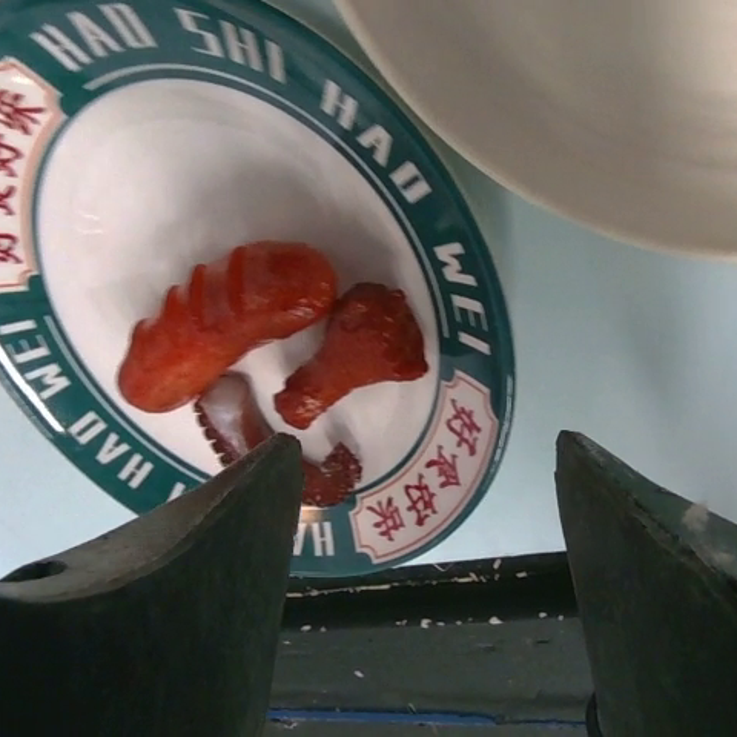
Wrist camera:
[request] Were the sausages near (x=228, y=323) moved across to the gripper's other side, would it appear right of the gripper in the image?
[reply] yes
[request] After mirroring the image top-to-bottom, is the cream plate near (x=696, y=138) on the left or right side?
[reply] right
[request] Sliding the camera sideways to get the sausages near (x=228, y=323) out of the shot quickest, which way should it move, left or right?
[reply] right
